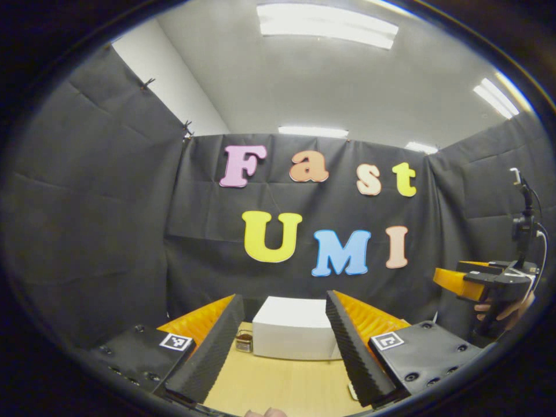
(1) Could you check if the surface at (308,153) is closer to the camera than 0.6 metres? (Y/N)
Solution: N.
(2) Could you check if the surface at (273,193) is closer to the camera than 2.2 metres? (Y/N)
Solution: Y.
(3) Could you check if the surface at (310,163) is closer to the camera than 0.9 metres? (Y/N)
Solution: N.
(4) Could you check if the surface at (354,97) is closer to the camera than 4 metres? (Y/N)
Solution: Y.
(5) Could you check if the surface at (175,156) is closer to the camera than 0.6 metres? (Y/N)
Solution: N.
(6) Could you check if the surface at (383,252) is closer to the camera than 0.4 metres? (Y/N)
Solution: N.
